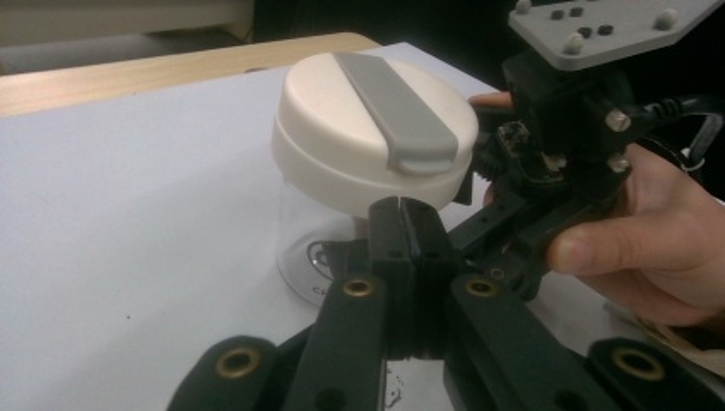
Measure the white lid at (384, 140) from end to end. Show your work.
Actual size ≈ 7.5 cm
Edges: (276, 115), (469, 160)
Apparent size = √((469 − 276)² + (160 − 115)²) = 198 px
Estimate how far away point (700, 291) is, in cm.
15.1
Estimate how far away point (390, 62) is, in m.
0.175
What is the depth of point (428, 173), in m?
0.126
